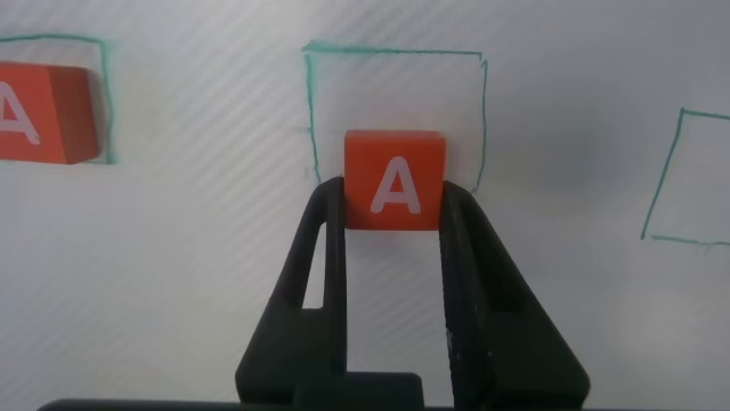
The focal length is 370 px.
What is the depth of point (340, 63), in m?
0.12
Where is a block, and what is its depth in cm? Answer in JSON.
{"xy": [395, 179], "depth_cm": 11.2}
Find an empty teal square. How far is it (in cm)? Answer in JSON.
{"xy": [684, 170], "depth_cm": 12.6}
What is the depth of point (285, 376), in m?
0.07
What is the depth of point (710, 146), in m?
0.12
